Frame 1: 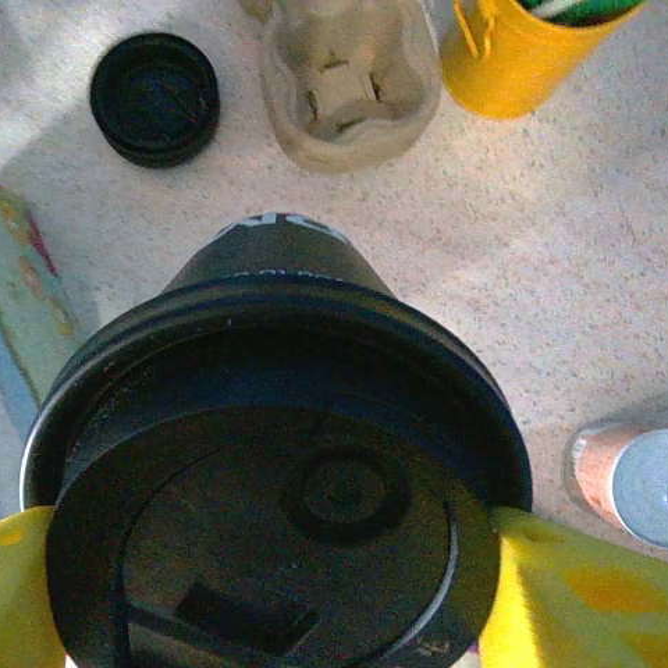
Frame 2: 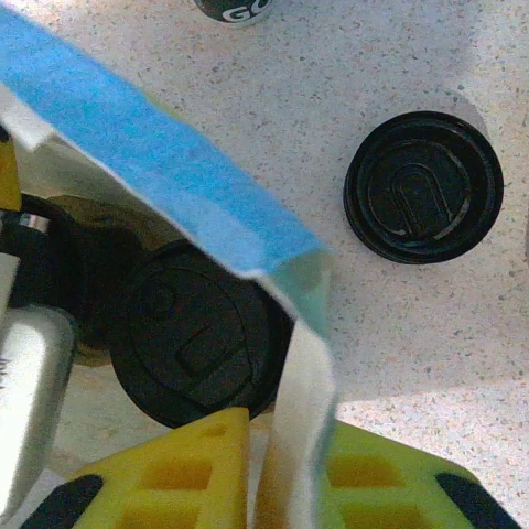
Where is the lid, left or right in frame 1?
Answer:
left
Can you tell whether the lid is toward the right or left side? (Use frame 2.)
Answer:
right
